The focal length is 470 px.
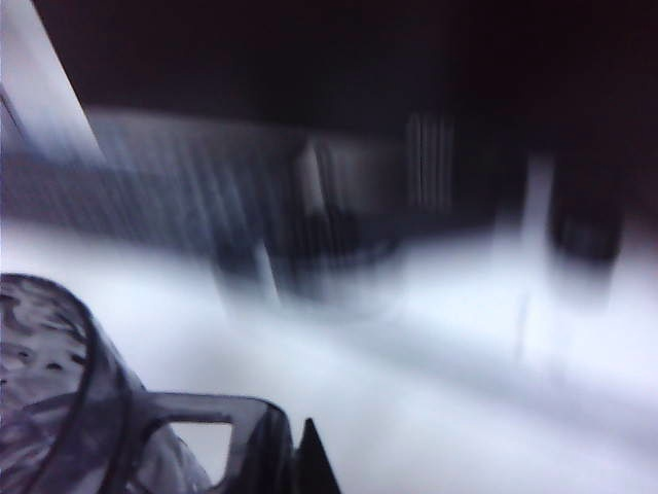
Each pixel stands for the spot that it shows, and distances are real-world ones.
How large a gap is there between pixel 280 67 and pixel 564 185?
5.85 inches

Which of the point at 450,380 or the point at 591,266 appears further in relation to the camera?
the point at 591,266

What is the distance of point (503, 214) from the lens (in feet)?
0.965

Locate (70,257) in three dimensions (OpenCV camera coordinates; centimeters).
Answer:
(-23.0, 1.1, 40.8)

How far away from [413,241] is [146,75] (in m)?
0.199

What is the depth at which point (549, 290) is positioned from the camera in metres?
0.289

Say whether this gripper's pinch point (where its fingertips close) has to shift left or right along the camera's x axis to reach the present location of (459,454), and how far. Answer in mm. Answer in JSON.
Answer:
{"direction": "right", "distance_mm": 68}

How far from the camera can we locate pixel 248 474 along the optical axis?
7.8 cm

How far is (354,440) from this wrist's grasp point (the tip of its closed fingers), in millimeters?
155

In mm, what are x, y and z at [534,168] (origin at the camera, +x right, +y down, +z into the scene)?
(88, -34, 207)

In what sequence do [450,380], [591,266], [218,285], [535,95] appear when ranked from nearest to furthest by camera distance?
[535,95] < [450,380] < [591,266] < [218,285]

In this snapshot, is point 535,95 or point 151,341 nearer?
point 535,95

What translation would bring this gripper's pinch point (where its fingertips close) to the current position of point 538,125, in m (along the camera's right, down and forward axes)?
(0.094, -0.087, 0.100)

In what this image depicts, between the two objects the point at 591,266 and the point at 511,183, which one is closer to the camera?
the point at 511,183

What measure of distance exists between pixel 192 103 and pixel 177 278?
13.7 cm

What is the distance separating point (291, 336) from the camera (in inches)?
11.62

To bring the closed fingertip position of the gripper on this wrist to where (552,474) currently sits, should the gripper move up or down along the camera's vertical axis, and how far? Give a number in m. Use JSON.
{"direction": "down", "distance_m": 0.065}

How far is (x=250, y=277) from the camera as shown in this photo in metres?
0.323

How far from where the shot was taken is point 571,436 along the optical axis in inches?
8.62

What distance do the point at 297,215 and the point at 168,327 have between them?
117mm

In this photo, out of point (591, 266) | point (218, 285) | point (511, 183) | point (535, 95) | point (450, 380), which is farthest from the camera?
point (218, 285)

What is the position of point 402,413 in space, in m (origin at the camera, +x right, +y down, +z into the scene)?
(0.035, 0.087, 0.244)

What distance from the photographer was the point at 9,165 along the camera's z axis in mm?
549

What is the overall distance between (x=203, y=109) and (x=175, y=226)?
0.374 feet

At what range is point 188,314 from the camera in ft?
1.075

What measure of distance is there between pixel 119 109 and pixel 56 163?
0.840 feet

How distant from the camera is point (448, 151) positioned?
0.731ft
